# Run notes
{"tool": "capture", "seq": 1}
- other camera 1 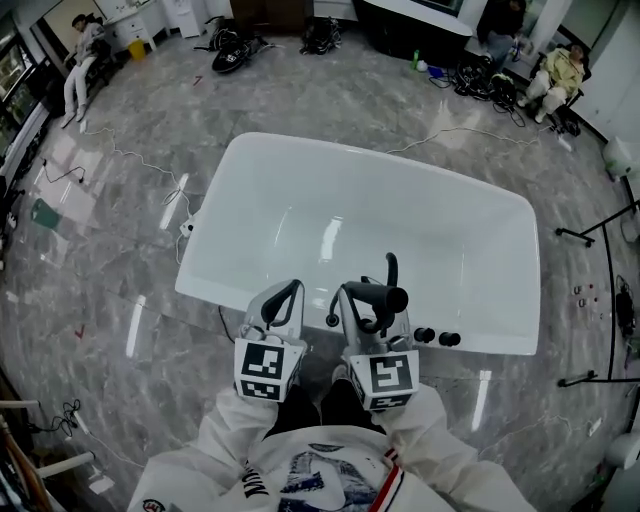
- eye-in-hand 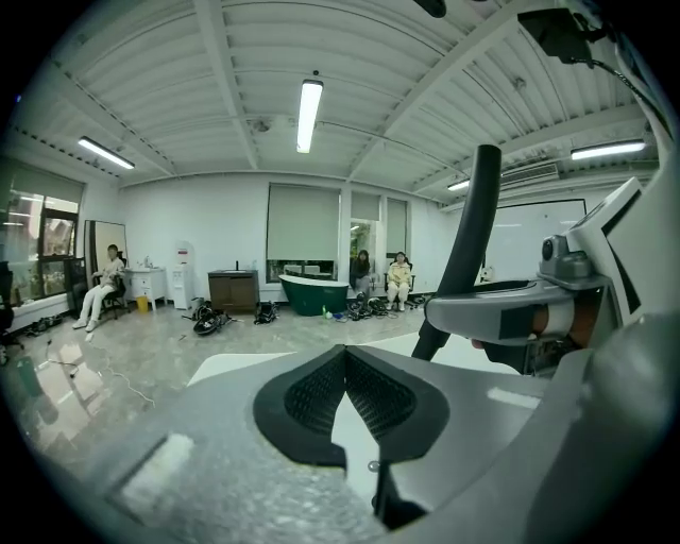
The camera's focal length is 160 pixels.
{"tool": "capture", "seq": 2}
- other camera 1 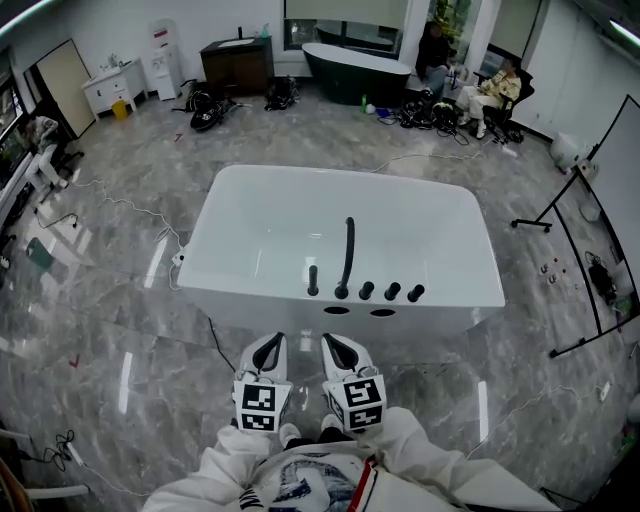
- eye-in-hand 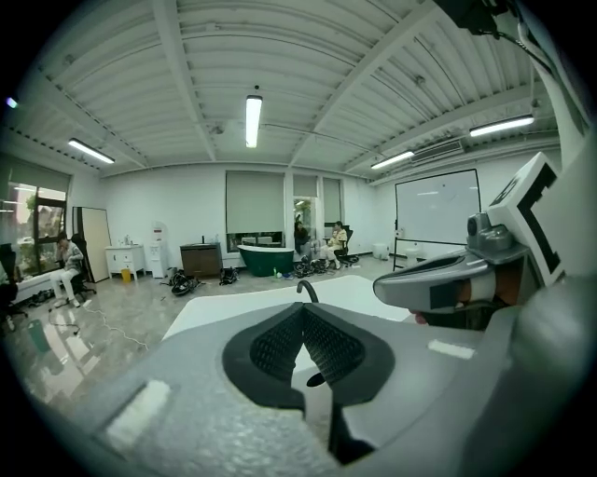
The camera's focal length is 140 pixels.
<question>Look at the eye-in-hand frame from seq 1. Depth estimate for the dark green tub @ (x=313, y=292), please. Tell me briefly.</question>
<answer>2.50m, roughly.</answer>
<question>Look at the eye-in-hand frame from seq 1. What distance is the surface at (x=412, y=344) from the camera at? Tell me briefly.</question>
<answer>Its depth is about 0.90m.</answer>
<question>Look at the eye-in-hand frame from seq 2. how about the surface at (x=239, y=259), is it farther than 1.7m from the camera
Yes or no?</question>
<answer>yes</answer>
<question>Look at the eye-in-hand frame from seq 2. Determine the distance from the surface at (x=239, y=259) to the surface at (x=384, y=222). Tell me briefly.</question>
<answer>That's roughly 4.58m.</answer>
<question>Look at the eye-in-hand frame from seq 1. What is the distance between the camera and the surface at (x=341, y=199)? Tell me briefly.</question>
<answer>3.24m, roughly.</answer>
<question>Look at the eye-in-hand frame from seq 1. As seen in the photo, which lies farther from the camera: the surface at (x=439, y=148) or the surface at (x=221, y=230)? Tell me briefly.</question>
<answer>That's the surface at (x=221, y=230).</answer>
